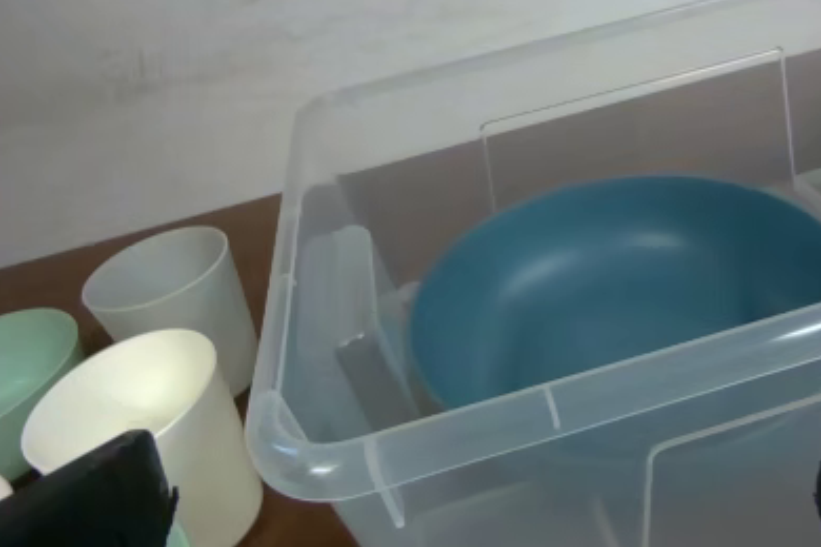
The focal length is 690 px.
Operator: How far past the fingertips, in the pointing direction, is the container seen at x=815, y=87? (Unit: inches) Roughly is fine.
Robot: 14 inches
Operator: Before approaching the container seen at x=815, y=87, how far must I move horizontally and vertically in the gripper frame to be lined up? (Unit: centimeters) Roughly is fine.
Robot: 20 centimeters to the right, 4 centimeters down
